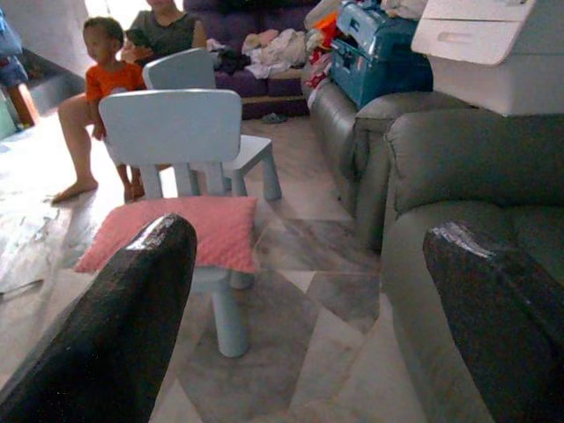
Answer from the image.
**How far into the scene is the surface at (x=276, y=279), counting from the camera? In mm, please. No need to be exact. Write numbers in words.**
one thousand one hundred eighty-nine millimetres

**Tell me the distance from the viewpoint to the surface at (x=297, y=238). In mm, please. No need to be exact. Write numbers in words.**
one thousand three hundred fifty-nine millimetres

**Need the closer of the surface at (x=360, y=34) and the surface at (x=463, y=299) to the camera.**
the surface at (x=463, y=299)

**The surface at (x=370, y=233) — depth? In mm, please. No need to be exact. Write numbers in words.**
one thousand one hundred seventy-eight millimetres

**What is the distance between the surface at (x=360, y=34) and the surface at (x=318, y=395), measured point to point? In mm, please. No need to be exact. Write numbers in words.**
one thousand seventy-eight millimetres

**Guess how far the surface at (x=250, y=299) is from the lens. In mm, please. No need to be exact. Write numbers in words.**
one thousand one hundred twenty-three millimetres

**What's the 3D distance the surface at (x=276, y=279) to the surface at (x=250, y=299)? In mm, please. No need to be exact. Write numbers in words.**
one hundred thirteen millimetres

